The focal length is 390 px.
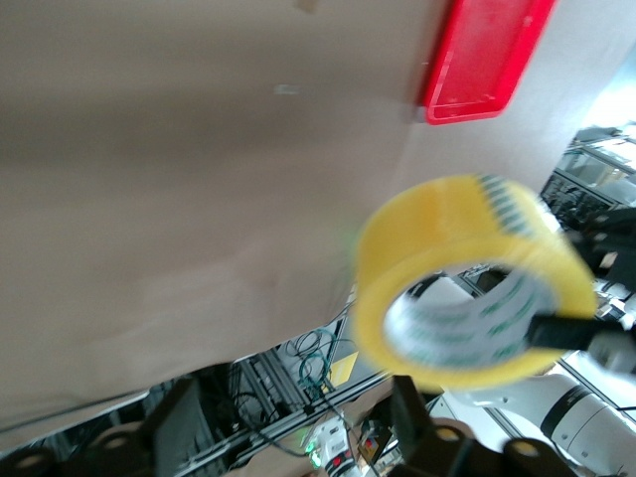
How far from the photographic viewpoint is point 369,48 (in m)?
0.585

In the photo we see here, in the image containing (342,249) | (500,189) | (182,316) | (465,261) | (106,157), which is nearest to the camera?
(465,261)

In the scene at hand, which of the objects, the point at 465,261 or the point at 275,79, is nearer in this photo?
the point at 465,261

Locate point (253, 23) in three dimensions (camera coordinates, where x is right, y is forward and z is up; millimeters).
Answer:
(-83, 470, 269)

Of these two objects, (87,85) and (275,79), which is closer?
(87,85)

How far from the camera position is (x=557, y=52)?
88.1 cm

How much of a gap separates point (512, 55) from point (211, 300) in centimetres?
78.4

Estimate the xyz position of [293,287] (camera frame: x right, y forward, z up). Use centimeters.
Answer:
(-6.1, 86.3, -10.0)

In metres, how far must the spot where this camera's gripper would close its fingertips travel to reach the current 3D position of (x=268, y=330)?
0.770

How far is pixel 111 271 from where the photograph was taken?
57.2 centimetres

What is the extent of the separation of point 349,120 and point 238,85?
0.214 meters

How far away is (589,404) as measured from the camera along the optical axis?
1.980 feet

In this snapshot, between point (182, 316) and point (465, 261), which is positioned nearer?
point (465, 261)

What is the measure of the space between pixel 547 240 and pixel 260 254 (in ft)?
1.807

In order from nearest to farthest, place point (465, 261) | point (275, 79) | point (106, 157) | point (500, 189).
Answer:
point (465, 261)
point (500, 189)
point (106, 157)
point (275, 79)

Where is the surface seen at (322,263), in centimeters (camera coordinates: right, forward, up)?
(0.3, 87.1, -4.7)

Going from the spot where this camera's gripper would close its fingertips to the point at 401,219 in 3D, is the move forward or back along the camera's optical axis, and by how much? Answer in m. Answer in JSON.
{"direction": "forward", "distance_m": 0.132}

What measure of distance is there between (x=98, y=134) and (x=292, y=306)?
572 millimetres

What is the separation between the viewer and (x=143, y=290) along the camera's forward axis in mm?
627

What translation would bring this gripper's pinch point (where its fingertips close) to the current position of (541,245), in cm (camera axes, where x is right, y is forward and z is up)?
(15.3, 8.5, 6.0)

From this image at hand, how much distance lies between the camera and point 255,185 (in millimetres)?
626

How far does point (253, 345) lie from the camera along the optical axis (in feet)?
3.001

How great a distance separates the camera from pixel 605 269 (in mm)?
319

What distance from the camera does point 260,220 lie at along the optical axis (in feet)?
2.228

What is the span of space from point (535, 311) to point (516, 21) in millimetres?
663

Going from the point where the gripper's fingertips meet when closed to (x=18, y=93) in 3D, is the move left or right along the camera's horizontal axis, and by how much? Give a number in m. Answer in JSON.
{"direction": "left", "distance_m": 0.294}

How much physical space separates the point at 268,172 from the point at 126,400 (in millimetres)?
539
